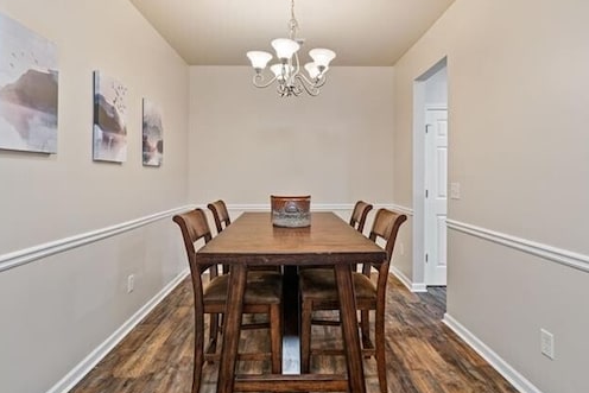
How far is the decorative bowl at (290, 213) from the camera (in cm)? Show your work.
Endpoints: (270, 211), (310, 211)
True size ~ 25.8 cm
Apparent size = 310 - 270 = 40 px
Focal length ~ 380 px
Depth = focal length * true size / apparent size = 380 * 25.8 / 40 = 245.1 cm
